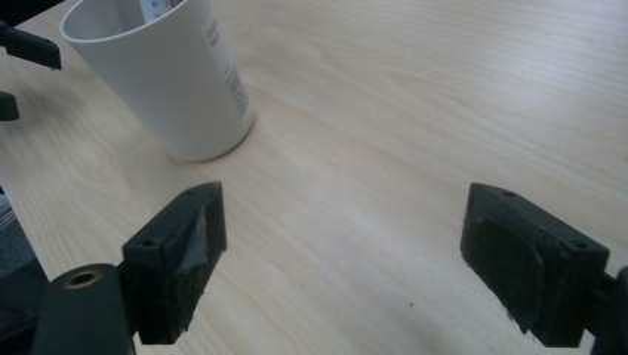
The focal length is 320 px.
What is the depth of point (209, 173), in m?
0.221
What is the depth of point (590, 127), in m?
0.186
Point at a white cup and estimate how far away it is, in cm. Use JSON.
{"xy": [160, 59], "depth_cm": 16.1}
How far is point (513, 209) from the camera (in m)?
0.077
